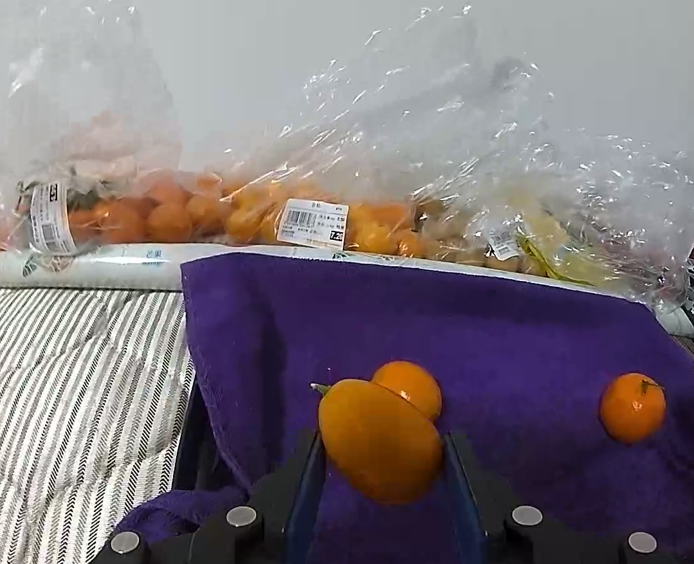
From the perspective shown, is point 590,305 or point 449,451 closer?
point 449,451

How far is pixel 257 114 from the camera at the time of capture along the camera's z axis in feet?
1.060

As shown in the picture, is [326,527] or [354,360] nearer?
[326,527]

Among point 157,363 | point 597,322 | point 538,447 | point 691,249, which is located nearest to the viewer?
point 538,447

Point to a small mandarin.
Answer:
(409,386)

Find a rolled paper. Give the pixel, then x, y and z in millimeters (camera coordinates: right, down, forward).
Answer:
[87, 267], at (-189, -17, 244)

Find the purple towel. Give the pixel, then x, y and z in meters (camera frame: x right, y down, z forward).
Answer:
(518, 332), at (0.122, 0.034, 0.261)

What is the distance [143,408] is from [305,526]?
14.3 centimetres

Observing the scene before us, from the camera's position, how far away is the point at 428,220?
0.336 meters

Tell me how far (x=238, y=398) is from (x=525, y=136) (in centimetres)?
32.8

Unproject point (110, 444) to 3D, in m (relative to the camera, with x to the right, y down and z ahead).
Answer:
(-0.120, 0.075, 0.159)

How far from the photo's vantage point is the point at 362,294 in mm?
247

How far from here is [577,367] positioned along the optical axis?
239mm

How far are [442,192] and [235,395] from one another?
258 mm

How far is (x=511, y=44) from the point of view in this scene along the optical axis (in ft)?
1.059

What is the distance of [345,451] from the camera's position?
0.103 metres

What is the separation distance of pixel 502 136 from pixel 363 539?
1.108 feet

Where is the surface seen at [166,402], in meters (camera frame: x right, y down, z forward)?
(-0.097, 0.061, 0.188)

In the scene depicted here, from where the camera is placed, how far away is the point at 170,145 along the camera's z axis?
0.318 metres

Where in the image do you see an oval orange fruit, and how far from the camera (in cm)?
(380,441), 10.2 cm

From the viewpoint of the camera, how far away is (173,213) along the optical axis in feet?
1.004
